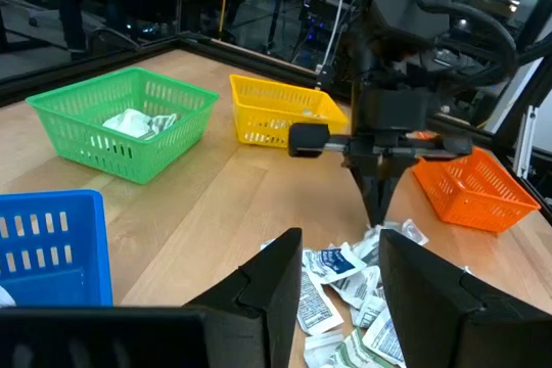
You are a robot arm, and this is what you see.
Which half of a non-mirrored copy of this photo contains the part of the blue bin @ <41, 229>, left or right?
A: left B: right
A: left

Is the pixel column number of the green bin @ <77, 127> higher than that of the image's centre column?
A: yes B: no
B: no

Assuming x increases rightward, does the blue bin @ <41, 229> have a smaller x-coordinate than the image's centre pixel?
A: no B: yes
B: yes

